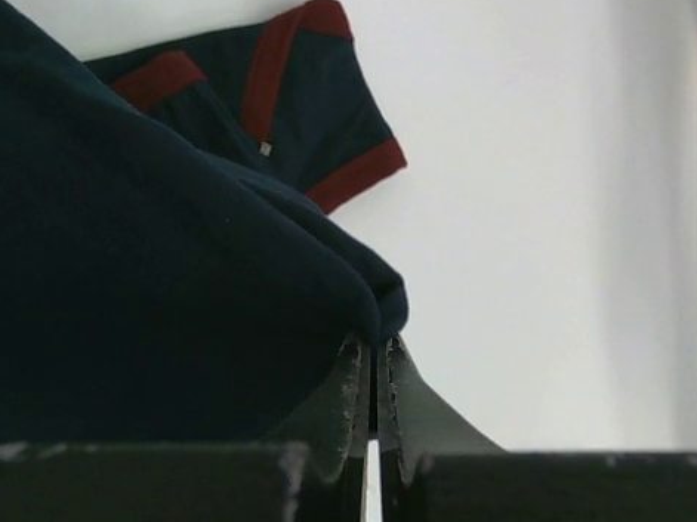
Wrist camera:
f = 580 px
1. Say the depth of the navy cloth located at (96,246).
19.2 centimeters
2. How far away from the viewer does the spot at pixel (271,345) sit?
17.3 centimeters
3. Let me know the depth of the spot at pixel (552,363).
37.7 centimeters
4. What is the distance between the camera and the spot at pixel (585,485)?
3.2 centimeters
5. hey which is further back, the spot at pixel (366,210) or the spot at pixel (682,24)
the spot at pixel (682,24)
